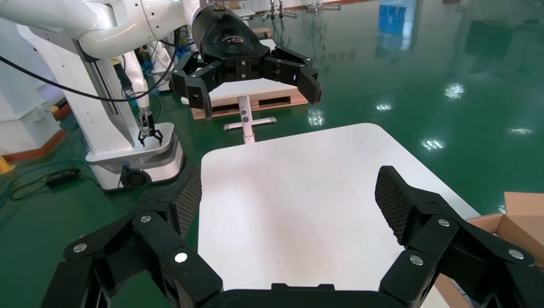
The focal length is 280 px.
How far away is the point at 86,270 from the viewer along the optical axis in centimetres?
7.7

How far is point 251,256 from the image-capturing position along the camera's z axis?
0.534 metres

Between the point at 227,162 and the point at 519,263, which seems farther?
the point at 227,162

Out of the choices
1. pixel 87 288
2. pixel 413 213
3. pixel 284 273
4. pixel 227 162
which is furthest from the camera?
pixel 227 162

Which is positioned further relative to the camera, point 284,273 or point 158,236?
point 284,273

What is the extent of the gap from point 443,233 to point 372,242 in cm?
49.4

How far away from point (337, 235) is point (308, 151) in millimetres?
326

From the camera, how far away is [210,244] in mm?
560

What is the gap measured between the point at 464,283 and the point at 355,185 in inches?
24.16

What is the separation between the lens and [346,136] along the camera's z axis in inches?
35.22

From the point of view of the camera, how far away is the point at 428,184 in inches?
26.87

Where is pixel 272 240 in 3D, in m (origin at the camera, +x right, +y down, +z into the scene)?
(-0.002, 0.168, 0.562)

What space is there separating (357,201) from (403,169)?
0.189 meters

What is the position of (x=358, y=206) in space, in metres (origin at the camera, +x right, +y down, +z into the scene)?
(0.192, 0.113, 0.632)

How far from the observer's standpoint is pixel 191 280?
73 mm

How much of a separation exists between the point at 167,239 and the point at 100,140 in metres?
0.940

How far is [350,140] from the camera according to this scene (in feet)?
2.884

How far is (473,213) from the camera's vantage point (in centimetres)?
58.9

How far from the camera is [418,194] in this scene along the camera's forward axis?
0.120 metres

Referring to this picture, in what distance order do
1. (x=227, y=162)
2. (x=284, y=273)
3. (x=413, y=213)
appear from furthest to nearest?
(x=227, y=162) → (x=284, y=273) → (x=413, y=213)

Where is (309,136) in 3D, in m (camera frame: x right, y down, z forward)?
(0.115, -0.065, 0.904)

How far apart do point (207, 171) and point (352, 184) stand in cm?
38.7

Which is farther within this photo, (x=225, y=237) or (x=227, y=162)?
(x=227, y=162)
